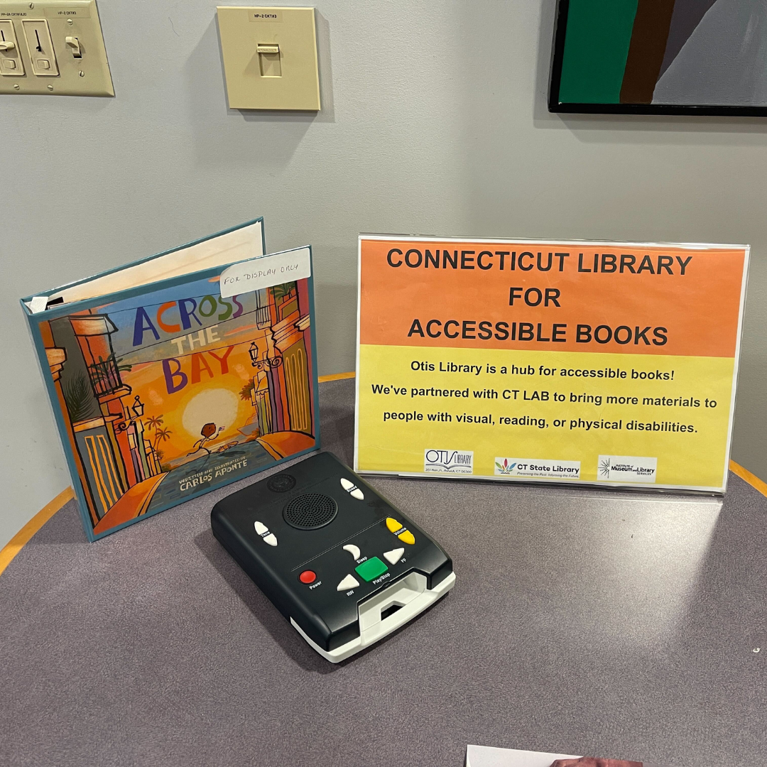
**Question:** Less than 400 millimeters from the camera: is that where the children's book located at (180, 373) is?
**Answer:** Nope

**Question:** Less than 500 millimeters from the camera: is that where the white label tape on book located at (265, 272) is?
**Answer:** Nope

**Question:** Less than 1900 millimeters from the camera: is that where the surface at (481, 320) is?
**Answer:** Yep

